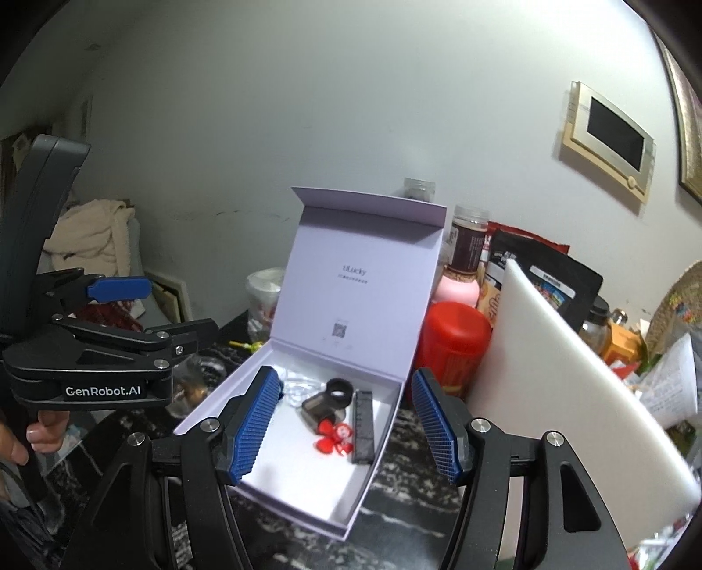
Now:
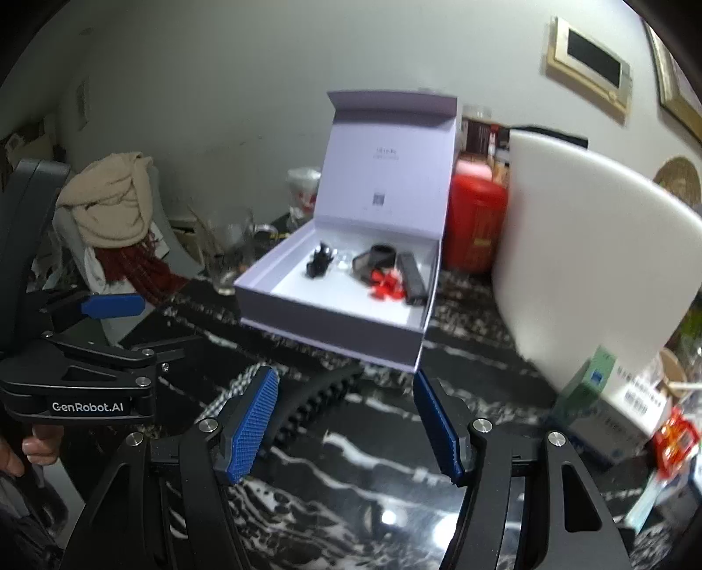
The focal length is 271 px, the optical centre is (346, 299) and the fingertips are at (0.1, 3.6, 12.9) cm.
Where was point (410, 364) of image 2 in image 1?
[339, 535]
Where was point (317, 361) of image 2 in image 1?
[252, 516]
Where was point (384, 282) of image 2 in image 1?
[331, 437]
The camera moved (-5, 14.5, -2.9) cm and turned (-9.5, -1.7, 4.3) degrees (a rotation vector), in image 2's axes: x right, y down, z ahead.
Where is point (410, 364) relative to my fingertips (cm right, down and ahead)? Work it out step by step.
In image 1: (339, 535)
Lens distortion: too large to triangulate
Estimated depth ≈ 27.2 cm
Right of the camera ≈ 6.7 cm
Down from the camera ≈ 6.8 cm
Offset = (right, down, depth) - fingertips = (6.7, 6.8, 27.2) - (0.1, 3.6, 12.9) = (6.6, 3.2, 14.3) cm
Would the fingertips close on that exact spot? no
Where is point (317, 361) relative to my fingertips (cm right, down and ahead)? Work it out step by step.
In image 1: (252, 516)
Lens distortion: too large to triangulate
Estimated depth ≈ 28.6 cm
Right of the camera ≈ -3.1 cm
Down from the camera ≈ 6.7 cm
Offset = (right, down, depth) - fingertips = (-3.1, 6.7, 28.6) - (0.1, 3.6, 12.9) = (-3.2, 3.1, 15.7) cm
Would the fingertips close on that exact spot? no
